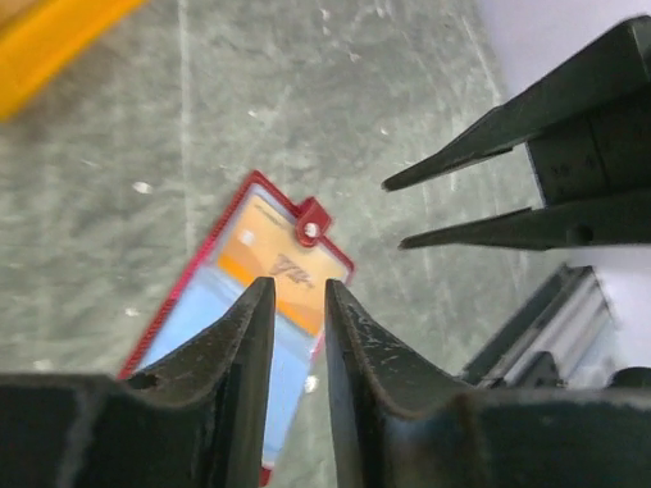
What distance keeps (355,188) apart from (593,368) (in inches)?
15.91

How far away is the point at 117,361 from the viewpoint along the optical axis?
0.807 ft

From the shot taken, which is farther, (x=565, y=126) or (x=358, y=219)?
(x=358, y=219)

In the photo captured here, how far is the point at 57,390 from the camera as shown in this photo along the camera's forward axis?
0.107 ft

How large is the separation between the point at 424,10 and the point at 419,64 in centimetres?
7.1

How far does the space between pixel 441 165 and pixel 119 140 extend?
17.1 centimetres

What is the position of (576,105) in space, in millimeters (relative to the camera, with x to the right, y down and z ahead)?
(91, -51, 184)

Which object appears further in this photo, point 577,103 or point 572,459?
point 577,103

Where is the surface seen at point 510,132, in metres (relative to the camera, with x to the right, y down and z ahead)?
(0.075, -0.045, 0.205)

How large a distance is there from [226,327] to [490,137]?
0.151m

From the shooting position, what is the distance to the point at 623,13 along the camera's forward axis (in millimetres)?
535

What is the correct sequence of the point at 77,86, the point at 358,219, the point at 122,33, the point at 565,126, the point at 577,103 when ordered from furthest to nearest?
the point at 358,219
the point at 122,33
the point at 77,86
the point at 565,126
the point at 577,103

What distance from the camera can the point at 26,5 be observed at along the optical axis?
0.236 m

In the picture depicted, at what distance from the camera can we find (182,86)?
0.300 m

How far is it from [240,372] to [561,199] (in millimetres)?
186

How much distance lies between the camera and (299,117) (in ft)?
1.183

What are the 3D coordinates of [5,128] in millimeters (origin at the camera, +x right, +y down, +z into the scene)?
(-153, -55, 230)

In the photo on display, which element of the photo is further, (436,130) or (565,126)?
(436,130)

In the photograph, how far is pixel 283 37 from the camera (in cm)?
36.6

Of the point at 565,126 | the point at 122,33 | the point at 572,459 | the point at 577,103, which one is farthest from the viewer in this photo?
the point at 122,33

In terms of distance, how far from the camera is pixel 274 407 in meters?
0.295

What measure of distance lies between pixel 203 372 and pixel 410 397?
1.31 inches

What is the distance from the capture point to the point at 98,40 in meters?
0.269
